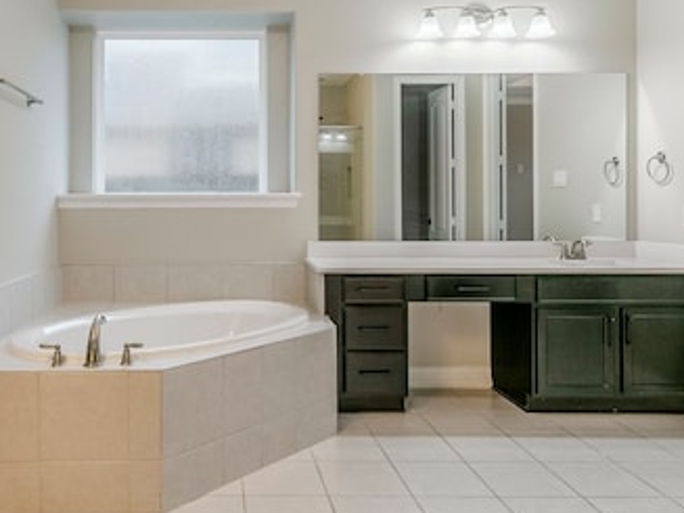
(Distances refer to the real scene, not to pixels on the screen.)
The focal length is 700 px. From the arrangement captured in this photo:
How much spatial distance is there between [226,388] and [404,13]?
2523mm

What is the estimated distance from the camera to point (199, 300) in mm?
4022

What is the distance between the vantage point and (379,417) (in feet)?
12.2

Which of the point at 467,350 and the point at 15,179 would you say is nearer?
the point at 15,179

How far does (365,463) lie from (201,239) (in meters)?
1.66

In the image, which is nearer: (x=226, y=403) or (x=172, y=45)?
(x=226, y=403)

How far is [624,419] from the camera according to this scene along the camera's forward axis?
3.96 meters

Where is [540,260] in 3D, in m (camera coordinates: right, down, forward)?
(1.10, 0.01, 4.28)

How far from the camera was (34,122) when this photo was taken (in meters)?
3.27

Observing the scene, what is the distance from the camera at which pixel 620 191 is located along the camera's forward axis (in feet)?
14.6

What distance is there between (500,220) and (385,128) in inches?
33.9

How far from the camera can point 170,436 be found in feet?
8.22

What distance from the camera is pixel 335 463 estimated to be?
10.0 ft

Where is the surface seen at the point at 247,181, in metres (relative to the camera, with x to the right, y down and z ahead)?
(-0.60, -0.47, 4.34)

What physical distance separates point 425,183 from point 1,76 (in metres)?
2.47

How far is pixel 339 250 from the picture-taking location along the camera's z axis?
422 cm

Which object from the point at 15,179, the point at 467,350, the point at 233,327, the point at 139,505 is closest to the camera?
the point at 139,505

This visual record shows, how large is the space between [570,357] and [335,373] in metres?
1.25

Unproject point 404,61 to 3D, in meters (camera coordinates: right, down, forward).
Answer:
(0.35, -1.15, 4.19)

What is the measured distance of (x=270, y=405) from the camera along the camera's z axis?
3.01 meters

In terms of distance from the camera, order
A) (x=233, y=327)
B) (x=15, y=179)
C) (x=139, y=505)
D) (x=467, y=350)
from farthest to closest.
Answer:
(x=467, y=350) > (x=233, y=327) > (x=15, y=179) > (x=139, y=505)

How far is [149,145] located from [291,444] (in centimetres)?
209
